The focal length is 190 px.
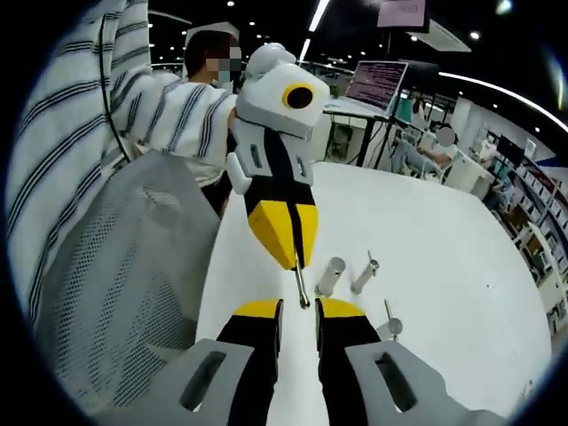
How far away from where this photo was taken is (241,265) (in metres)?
0.250

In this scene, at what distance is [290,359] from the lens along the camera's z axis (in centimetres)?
16.1

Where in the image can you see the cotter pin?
(302, 288)

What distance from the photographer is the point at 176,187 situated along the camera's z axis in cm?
23.0

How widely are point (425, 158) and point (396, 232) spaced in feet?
6.078

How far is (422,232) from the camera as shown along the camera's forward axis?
359 mm

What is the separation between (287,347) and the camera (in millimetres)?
172

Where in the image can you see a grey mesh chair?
[116,283]

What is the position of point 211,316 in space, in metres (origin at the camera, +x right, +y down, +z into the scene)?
(-0.099, 0.121, 0.186)

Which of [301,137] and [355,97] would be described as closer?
[301,137]

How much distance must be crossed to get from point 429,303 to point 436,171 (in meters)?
2.002

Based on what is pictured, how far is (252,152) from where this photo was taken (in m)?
0.143

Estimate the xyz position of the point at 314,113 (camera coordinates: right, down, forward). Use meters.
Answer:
(0.019, -0.093, 0.153)

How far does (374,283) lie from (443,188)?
2.126 feet

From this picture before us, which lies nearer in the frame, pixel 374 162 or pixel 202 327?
pixel 202 327

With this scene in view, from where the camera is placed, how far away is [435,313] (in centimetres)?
20.5

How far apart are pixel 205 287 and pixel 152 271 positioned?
0.075m

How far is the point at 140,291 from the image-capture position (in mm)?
151

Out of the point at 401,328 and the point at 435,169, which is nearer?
the point at 401,328
